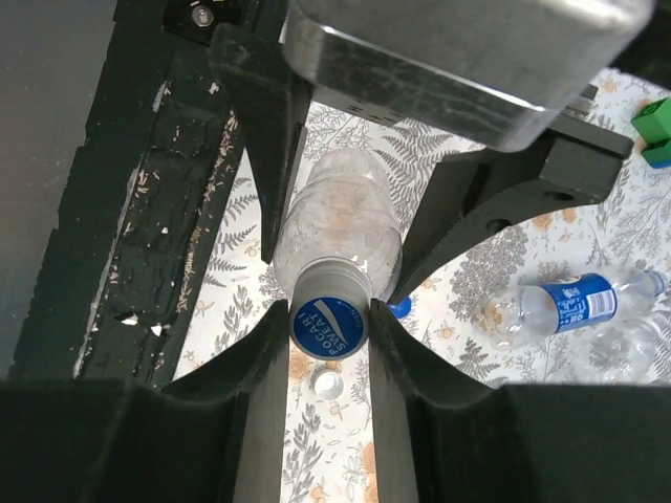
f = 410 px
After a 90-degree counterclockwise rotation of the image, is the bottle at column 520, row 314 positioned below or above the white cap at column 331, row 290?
Above
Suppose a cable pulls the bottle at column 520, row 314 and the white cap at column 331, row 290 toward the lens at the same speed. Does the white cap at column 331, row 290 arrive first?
Yes
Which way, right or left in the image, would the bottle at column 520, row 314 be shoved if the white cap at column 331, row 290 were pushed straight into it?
Right
